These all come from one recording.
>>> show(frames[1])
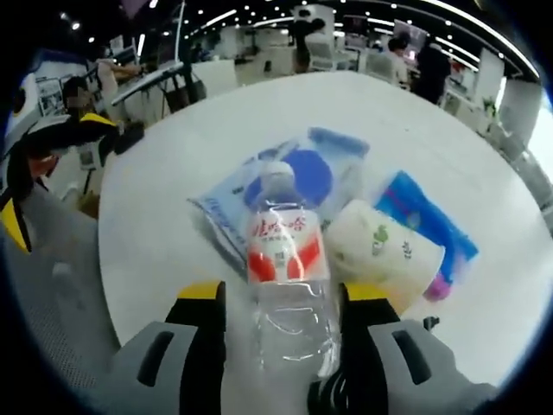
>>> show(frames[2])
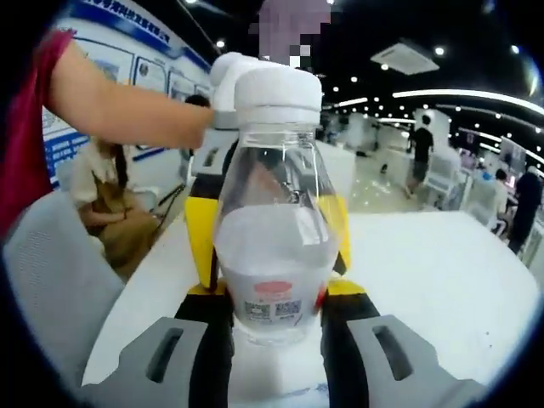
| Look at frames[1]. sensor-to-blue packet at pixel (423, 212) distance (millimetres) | 144 |
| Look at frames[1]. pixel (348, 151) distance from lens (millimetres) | 229 |
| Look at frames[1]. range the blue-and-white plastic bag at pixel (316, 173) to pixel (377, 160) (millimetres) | 113 |
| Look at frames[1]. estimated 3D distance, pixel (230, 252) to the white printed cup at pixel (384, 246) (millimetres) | 121 |
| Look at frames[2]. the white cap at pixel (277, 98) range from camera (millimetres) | 52 |
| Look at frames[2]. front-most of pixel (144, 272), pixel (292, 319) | pixel (292, 319) |
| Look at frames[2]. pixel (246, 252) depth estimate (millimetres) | 61 |
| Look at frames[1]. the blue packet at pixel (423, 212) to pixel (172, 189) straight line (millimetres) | 308 |
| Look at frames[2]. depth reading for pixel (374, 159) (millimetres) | 4520 |
